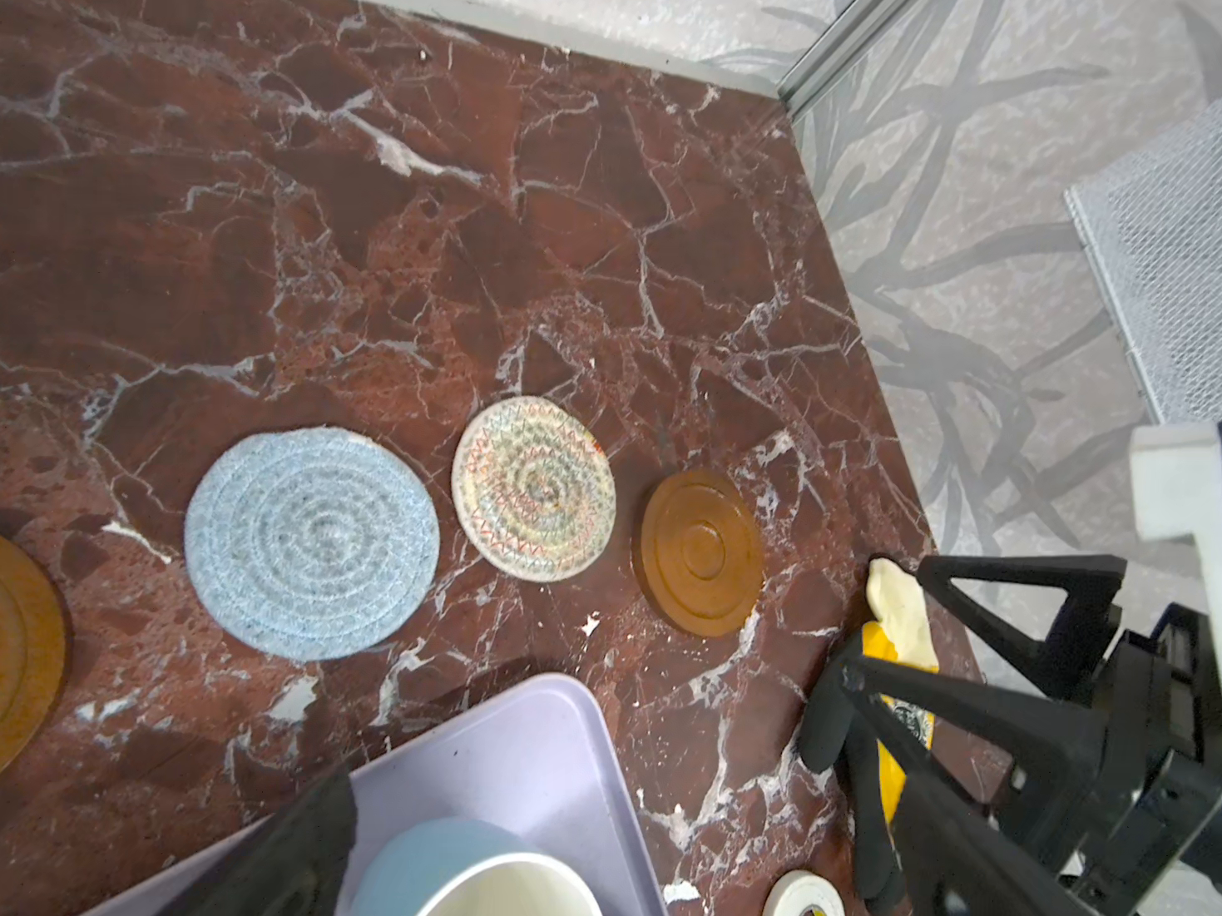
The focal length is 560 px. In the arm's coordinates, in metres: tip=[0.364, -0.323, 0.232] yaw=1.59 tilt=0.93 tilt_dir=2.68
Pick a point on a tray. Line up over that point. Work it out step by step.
Tray: pixel (517, 765)
Where the gripper would land: (374, 734)
Error right in the image ≈ 0.074 m
Error up in the image ≈ -0.017 m
Image right, in the arm's axes = (cos(yaw), sin(yaw)) = (cos(1.59), sin(1.59)) = (-0.019, 1.000)
Image up, in the arm's axes = (-sin(yaw), cos(yaw)) = (-1.000, -0.019)
Move = error right * image right + error up * image up = 0.074 * (-0.019, 1.000) + (-0.017) * (-1.000, -0.019) = (0.016, 0.074) m
Target = tip + move = (0.364, -0.323) + (0.016, 0.074) = (0.380, -0.249) m
Distance to move = sqrt(0.016^2 + 0.074^2) = 0.076 m
Already lined up (within 0.02 m)? 0.076 >= 0.02, so no
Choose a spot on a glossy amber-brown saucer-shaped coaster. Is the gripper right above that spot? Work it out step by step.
Glossy amber-brown saucer-shaped coaster: pixel (700, 557)
Where the gripper would land: (374, 734)
Error right in the image ≈ 0.200 m
Error up in the image ≈ 0.100 m
Image right, in the arm's axes = (cos(yaw), sin(yaw)) = (cos(1.59), sin(1.59)) = (-0.019, 1.000)
Image up, in the arm's axes = (-sin(yaw), cos(yaw)) = (-1.000, -0.019)
Move = error right * image right + error up * image up = 0.200 * (-0.019, 1.000) + 0.100 * (-1.000, -0.019) = (-0.104, 0.198) m
Target = tip + move = (0.364, -0.323) + (-0.104, 0.198) = (0.260, -0.125) m
Distance to move = sqrt((-0.104)^2 + 0.198^2) = 0.224 m
Lined up (within 0.02 m)? 0.224 >= 0.02, so no
